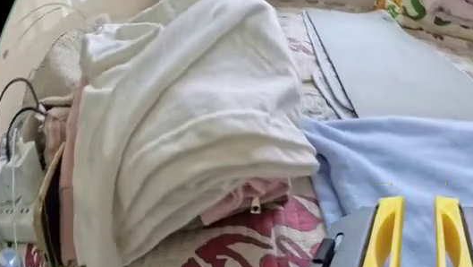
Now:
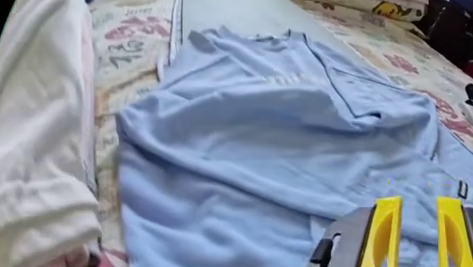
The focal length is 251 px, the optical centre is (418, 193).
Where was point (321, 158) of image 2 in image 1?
[458, 156]
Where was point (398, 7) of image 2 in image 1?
out of view
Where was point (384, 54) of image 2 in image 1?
out of view
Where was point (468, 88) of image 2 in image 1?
out of view
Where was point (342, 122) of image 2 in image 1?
out of view
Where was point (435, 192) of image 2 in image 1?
out of view
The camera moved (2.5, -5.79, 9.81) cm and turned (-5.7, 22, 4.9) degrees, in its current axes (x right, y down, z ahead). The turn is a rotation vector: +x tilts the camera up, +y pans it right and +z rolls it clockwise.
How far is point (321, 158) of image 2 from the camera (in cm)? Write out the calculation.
Match in image 1: (458, 156)
Lens distortion: too large to triangulate
Depth ≈ 30.5 cm
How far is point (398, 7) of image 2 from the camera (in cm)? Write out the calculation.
Match in image 1: out of view, so can't triangulate
Depth ≈ 129.7 cm
